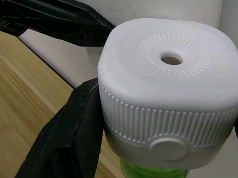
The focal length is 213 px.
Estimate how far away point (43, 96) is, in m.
0.36
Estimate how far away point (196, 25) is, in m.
0.10
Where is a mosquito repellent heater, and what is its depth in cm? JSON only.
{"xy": [173, 91], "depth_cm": 6.7}
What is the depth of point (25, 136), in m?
0.31
